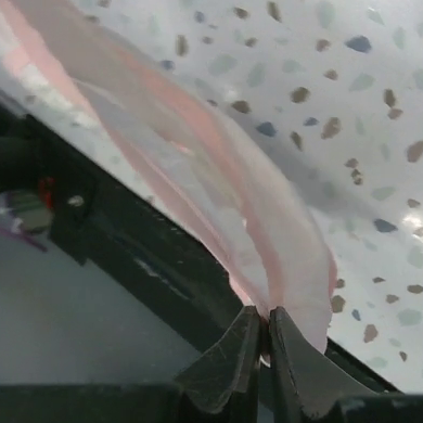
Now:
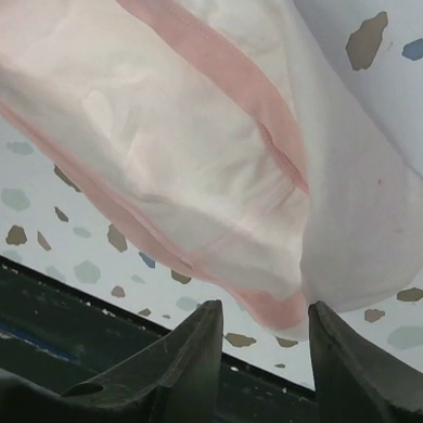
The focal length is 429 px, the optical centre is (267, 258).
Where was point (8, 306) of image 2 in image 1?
[162, 254]
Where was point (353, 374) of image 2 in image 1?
on the gripper
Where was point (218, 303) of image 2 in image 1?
on the gripper
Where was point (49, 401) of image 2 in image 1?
on the gripper
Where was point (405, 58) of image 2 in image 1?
out of view
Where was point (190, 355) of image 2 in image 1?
on the gripper
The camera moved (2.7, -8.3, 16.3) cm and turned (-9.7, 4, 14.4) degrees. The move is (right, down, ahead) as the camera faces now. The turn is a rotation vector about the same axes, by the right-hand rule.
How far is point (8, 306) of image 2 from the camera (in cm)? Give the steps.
In image 1: (162, 254)
Lens distortion: too large to triangulate
Estimated depth ≈ 29.8 cm
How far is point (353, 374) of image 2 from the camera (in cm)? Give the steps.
In image 1: it moves with the camera, so can't triangulate
Estimated depth ≈ 8.3 cm
